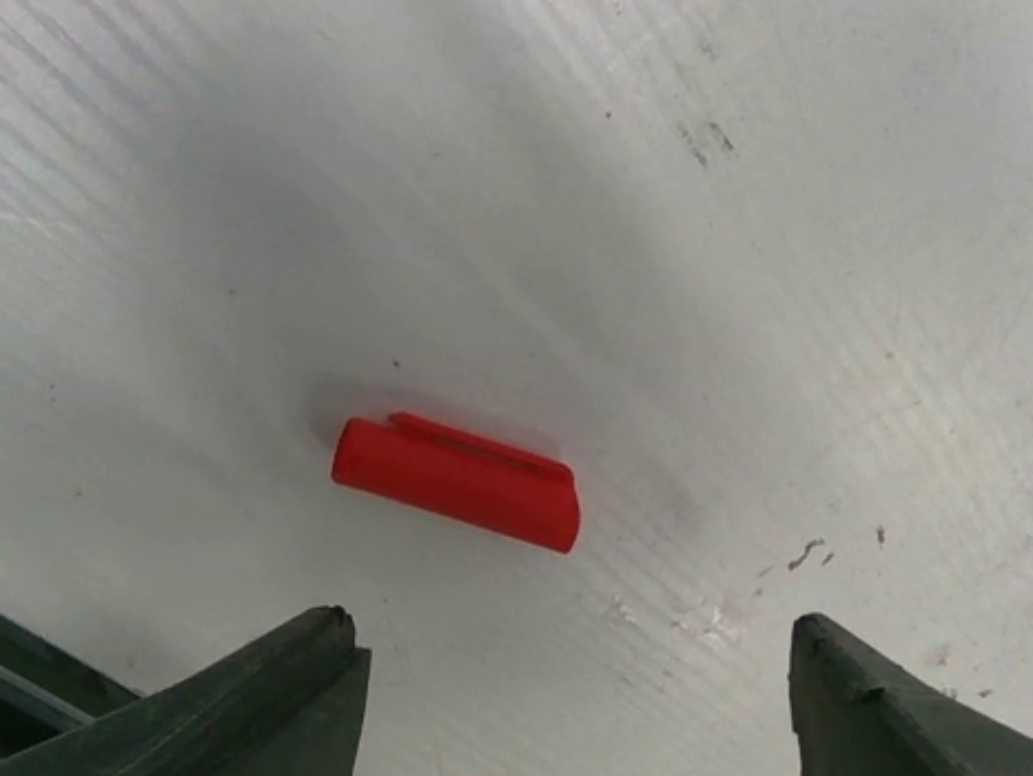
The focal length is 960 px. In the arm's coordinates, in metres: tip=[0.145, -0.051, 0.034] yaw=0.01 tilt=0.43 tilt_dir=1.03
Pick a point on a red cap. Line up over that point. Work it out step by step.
Red cap: at (415, 462)
Going straight down, the gripper lands at: (544, 554)
Offset right in the picture ≈ -0.021 m
Offset up in the picture ≈ 0.020 m
Picture right, in the arm's axes = (cos(yaw), sin(yaw)) = (cos(0.01), sin(0.01)) = (1.000, 0.010)
Picture up, in the arm's axes = (-sin(yaw), cos(yaw)) = (-0.010, 1.000)
Move = offset right × picture right + offset up × picture up = -0.021 × (1.000, 0.010) + 0.020 × (-0.010, 1.000) = (-0.021, 0.020) m
New position = tip + move = (0.145, -0.051) + (-0.021, 0.020) = (0.124, -0.031) m
Length of the move = √((-0.021)² + 0.020²) = 0.029 m
Lined up to begin with (within 0.02 m)? 0.029 ≥ 0.02, so no
